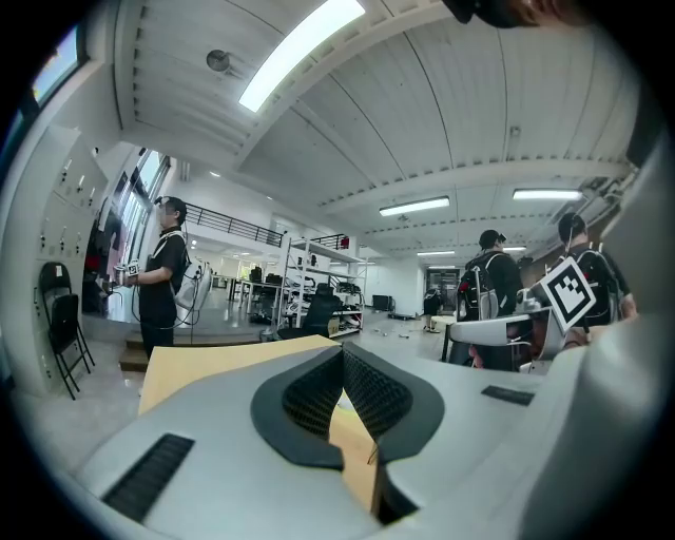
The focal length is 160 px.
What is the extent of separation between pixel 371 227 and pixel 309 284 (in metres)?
2.453

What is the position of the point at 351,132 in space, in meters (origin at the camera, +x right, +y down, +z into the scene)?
(0.137, -1.557, 1.477)

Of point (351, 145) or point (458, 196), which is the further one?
point (458, 196)

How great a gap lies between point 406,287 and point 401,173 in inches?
162.66

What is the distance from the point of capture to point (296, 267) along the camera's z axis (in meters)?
2.641

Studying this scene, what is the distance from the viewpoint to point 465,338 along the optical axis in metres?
0.159

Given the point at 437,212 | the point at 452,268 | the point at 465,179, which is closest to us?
the point at 465,179

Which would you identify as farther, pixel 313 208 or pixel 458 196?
pixel 313 208

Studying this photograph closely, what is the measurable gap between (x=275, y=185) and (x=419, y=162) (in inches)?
90.48

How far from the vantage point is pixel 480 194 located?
206.0 centimetres

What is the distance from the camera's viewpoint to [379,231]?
4.345 metres

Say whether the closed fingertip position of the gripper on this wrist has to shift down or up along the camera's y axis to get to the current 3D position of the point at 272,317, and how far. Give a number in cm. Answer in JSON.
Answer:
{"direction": "down", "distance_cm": 79.9}

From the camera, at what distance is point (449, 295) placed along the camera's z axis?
5.277 meters

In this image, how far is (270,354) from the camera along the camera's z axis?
704 mm

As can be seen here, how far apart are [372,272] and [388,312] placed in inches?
62.26

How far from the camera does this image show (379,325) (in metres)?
4.628

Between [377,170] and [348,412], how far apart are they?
257.9 centimetres

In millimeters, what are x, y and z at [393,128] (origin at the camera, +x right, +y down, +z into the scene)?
(588, -1535, 1343)

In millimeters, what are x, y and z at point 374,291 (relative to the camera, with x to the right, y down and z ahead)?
(1295, 818, 5725)

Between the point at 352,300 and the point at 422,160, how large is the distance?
3.174 m

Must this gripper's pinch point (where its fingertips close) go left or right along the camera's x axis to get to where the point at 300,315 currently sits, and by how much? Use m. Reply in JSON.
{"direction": "left", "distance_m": 0.625}

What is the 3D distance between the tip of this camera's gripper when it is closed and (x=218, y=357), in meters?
0.764

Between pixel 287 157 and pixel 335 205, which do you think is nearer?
pixel 287 157

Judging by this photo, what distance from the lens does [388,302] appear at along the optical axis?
17.841ft

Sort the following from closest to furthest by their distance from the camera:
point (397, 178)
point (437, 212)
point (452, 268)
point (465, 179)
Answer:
point (465, 179), point (397, 178), point (437, 212), point (452, 268)

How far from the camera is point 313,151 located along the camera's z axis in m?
1.815

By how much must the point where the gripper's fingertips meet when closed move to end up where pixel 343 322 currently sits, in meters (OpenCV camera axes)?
(0.074, 1.124, 3.325)
